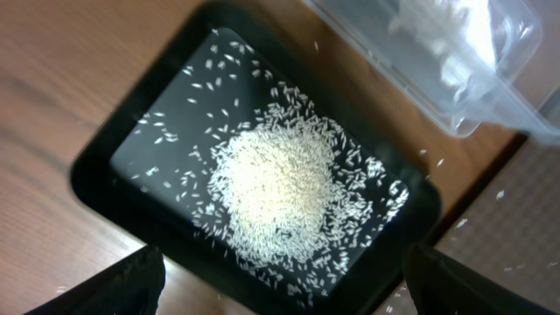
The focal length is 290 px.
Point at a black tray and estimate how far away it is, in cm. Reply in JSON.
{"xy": [146, 215], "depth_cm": 25.2}
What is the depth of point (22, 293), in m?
0.254
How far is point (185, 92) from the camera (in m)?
0.244
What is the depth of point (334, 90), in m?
0.265
